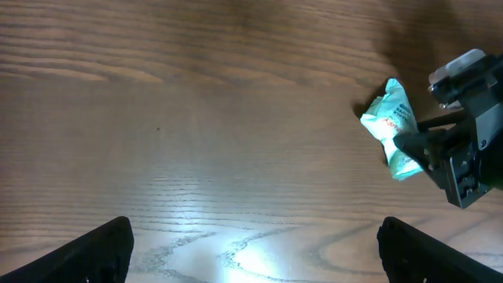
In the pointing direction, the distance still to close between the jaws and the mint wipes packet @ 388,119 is 22.4 centimeters.
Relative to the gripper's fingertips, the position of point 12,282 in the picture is lower.
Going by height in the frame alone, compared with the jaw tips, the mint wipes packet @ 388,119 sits higher.
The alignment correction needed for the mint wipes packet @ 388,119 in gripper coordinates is 16.7 centimeters right and 4.0 centimeters down.
